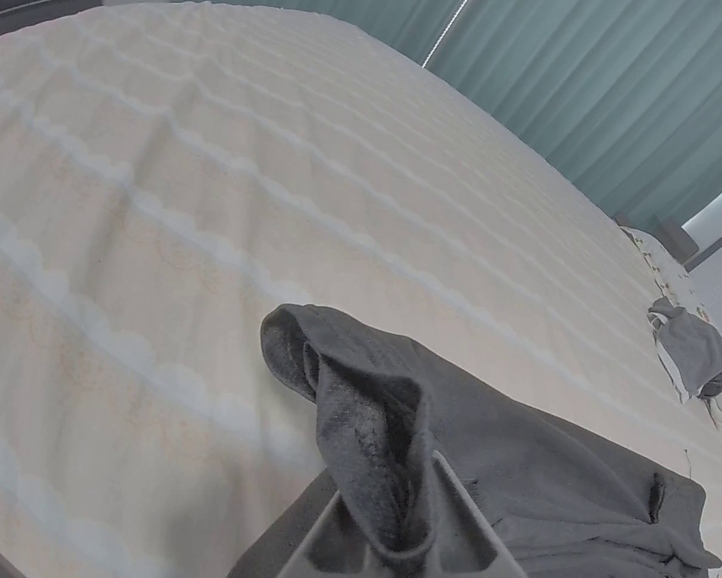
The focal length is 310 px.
camera proximity the spot at pixel [170, 379] vs the spot at pixel [549, 482]	The spot at pixel [170, 379].
more distant: the spot at pixel [351, 145] or the spot at pixel [418, 273]	The spot at pixel [351, 145].
the spot at pixel [431, 319] depth (from camera)	22.1 cm.
the spot at pixel [613, 540] z distance from camera	14.5 cm.
